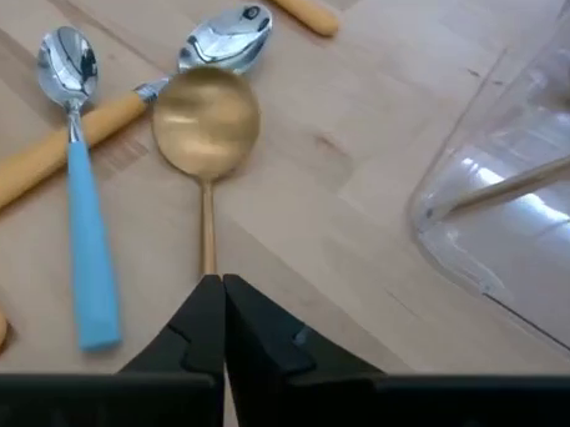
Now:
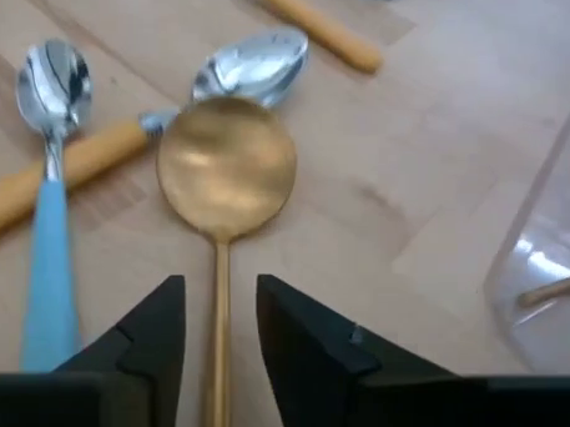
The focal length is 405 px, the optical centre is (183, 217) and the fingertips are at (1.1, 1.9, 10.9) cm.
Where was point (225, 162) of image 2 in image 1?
[206, 122]
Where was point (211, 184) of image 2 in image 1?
[196, 140]
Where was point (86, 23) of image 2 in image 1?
[83, 5]
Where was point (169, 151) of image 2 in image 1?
[162, 115]
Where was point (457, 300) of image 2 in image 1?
[383, 218]
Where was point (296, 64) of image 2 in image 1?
[261, 37]
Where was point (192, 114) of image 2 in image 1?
[179, 83]
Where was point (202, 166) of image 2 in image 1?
[189, 126]
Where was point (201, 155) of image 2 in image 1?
[187, 117]
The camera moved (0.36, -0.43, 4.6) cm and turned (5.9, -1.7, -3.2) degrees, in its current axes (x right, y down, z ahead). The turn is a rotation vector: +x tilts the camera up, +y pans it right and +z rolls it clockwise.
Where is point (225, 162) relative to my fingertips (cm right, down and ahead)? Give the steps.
Match in image 1: (206, 122)
Lens distortion: small
Corrected for the turn = (206, 122) rotated by (-5.9, 1.7, 3.2) degrees = (222, 167)
Disparity in y = 167 - 162 = 5 px, too small to triangulate
Depth ~ 14.8 cm
Right of the camera = (x - centre x) * depth / focal length = (225 - 183) * 14.8 / 405 = 1.5 cm
Down from the camera = (y - centre y) * depth / focal length = (162 - 217) * 14.8 / 405 = -2.0 cm
From the fingertips = (right, down, depth) - fingertips = (1.5, -2.0, 14.8) - (1.1, 1.9, 10.9) = (0.4, -3.9, 3.9) cm
Between the fingers? no
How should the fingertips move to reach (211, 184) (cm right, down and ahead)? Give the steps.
Match in image 1: (196, 140)
Lens distortion: small
Corrected for the turn = (196, 140) rotated by (-5.9, 1.7, 3.2) degrees = (211, 184)
Disparity in x = 211 - 211 = 0 px, too small to triangulate
Depth ~ 14.7 cm
Right of the camera = (x - centre x) * depth / focal length = (211 - 183) * 14.7 / 405 = 1.0 cm
Down from the camera = (y - centre y) * depth / focal length = (184 - 217) * 14.7 / 405 = -1.2 cm
From the fingertips = (right, down, depth) - fingertips = (1.0, -1.2, 14.7) - (1.1, 1.9, 10.9) = (-0.1, -3.1, 3.8) cm
Between the fingers? no
